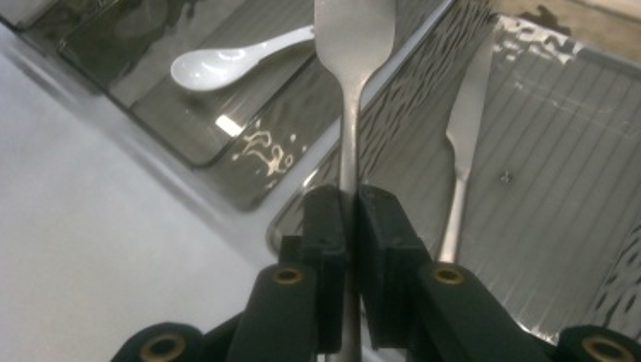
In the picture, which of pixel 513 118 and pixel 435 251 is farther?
pixel 513 118

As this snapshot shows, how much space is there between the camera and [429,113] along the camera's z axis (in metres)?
0.271

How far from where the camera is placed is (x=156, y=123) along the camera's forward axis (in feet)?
0.981

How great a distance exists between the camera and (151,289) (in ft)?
0.805

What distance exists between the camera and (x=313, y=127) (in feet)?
0.845

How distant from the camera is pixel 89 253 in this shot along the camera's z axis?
0.859 feet

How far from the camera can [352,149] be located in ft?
0.309

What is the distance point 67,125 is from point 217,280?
20.0 cm

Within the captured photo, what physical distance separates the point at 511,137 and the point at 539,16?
0.344ft

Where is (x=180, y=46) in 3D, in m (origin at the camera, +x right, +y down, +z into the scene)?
(-0.118, -0.113, 0.313)

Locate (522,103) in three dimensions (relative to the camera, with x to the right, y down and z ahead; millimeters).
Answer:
(143, -55, 266)

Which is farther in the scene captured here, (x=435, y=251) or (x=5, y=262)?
(x=5, y=262)

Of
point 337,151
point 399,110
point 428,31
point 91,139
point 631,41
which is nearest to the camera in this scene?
point 337,151

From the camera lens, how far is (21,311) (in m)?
0.250

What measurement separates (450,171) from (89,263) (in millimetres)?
260

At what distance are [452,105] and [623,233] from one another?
0.131 meters

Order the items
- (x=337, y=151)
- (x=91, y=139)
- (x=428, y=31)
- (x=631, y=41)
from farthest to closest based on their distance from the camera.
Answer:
(x=91, y=139), (x=631, y=41), (x=428, y=31), (x=337, y=151)

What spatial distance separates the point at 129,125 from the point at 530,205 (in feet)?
1.002

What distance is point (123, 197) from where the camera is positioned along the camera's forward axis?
277 mm

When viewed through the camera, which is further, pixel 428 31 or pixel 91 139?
pixel 91 139

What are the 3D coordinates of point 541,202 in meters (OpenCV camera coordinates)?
(0.139, 0.014, 0.236)

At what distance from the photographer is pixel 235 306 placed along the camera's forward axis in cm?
23.4

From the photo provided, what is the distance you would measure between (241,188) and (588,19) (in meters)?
0.267
